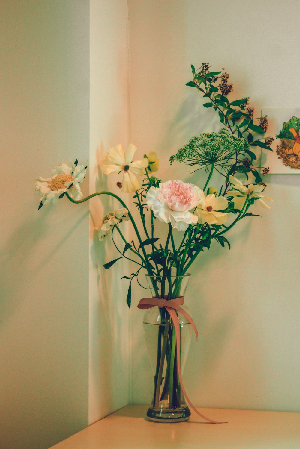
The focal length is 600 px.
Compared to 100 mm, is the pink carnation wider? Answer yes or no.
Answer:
no
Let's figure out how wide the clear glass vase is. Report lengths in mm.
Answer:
58
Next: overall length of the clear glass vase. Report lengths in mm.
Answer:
208
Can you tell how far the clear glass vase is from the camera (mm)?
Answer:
859
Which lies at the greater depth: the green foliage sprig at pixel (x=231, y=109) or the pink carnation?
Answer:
green foliage sprig
